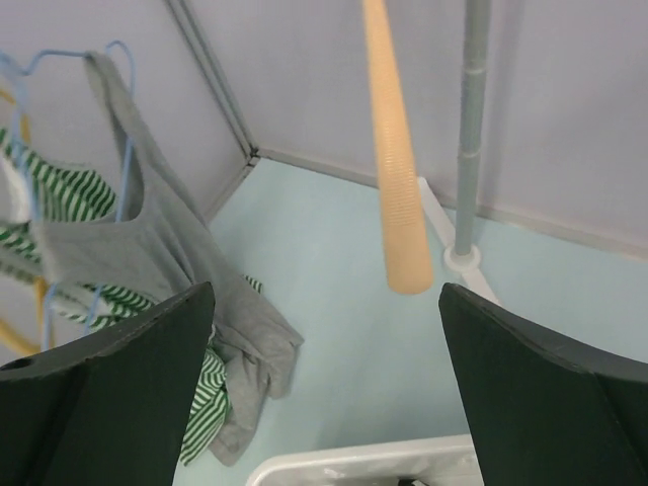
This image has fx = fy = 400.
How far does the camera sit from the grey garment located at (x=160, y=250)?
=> approx. 46 centimeters
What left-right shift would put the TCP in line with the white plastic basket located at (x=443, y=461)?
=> right by 12 centimeters
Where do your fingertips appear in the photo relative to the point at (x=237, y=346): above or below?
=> above
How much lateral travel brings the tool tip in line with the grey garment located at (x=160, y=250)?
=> left by 19 centimeters
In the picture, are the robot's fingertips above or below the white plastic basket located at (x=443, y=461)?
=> above
